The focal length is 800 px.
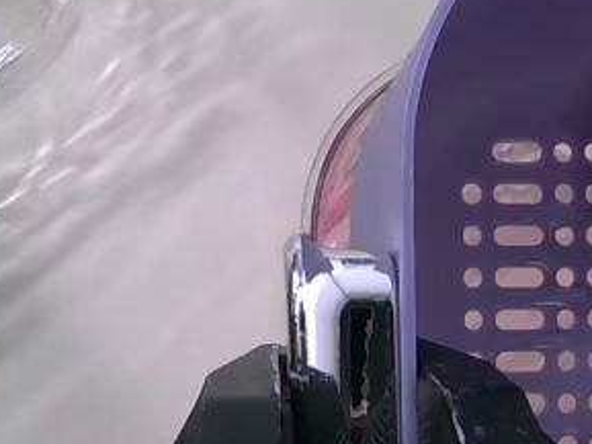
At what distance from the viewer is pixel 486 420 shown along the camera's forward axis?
0.07m

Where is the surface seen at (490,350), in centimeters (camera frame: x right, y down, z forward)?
(3.4, 2.3, 14.2)

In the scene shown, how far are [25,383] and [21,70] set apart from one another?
3.75 inches

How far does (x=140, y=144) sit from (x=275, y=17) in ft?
0.19

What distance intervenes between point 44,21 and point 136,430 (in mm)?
128

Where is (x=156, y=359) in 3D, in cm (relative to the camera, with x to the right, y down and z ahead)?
(-4.0, 4.0, 22.7)

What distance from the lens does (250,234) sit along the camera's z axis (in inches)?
9.34

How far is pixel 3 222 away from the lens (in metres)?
0.24

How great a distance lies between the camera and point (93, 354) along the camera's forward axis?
22.7 centimetres

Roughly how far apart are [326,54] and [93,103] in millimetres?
73

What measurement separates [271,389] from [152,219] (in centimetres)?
16.3

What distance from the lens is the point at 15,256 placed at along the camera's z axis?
0.23m

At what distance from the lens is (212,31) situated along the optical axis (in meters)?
0.25

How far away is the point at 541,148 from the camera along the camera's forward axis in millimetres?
145

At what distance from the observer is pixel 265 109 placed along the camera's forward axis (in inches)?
9.72

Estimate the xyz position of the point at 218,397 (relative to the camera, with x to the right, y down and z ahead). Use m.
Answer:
(-0.008, 0.018, 0.079)

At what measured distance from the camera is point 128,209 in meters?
0.24

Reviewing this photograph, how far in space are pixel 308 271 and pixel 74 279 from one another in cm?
16.5
